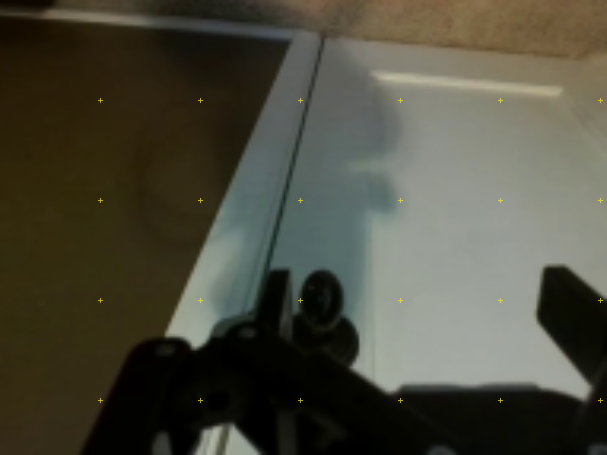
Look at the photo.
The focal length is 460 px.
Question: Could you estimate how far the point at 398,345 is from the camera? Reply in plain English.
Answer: About 39.2 centimeters.

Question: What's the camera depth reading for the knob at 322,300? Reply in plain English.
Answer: Its depth is about 34.1 centimeters.

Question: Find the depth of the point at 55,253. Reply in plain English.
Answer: Looks like 47.0 centimeters.

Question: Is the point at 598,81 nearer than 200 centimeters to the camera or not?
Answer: Yes.

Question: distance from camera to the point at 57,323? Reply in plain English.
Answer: Its depth is about 40.7 centimeters.

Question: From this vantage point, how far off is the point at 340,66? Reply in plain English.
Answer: 90.1 centimeters from the camera.

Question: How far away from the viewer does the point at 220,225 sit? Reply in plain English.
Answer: Estimated at 49.7 centimeters.

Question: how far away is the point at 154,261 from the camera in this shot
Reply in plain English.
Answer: The depth is 46.8 centimeters.

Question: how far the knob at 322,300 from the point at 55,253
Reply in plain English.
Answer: About 28.8 centimeters.

